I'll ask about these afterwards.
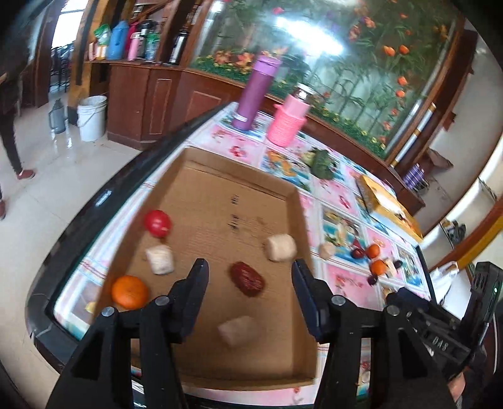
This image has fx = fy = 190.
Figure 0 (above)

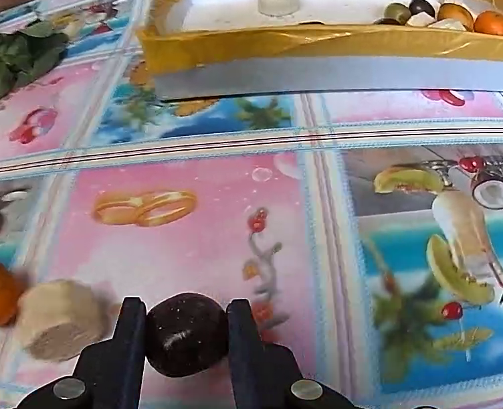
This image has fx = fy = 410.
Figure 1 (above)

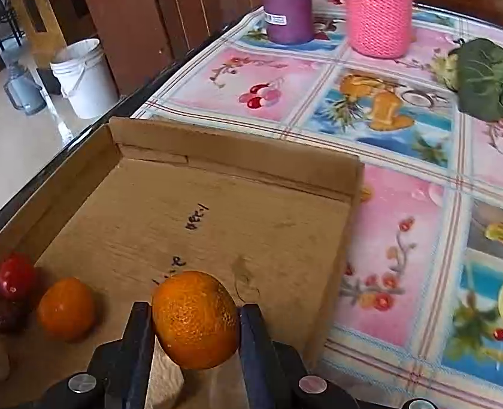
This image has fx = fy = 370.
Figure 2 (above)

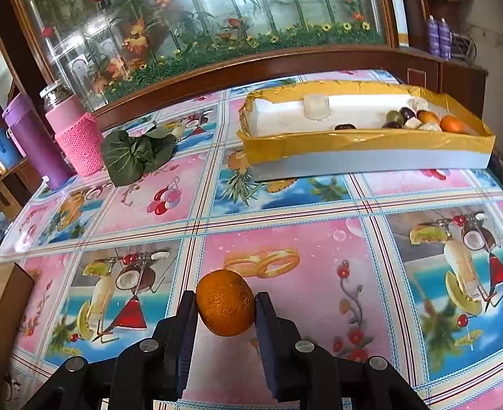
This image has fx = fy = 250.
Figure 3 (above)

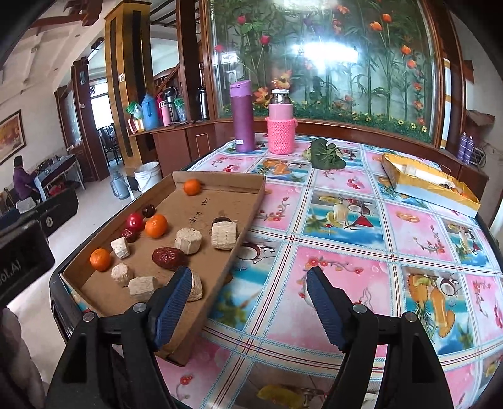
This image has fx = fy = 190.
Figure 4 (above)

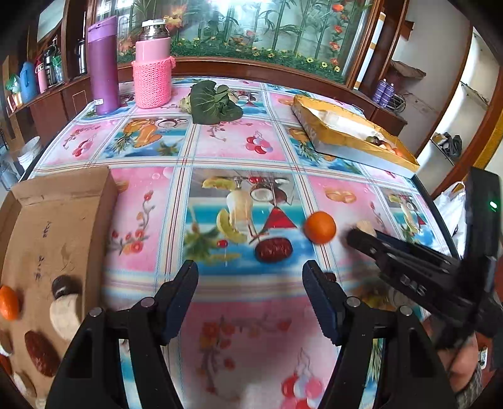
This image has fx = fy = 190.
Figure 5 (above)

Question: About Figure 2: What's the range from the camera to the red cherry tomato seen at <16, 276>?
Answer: 19.3 cm

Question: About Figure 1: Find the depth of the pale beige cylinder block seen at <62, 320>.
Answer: 13.1 cm

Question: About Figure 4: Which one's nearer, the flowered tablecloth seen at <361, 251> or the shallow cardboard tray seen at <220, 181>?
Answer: The flowered tablecloth

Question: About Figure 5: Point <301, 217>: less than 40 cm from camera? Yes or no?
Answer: Yes

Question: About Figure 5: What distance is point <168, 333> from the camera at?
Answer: 6.2 cm

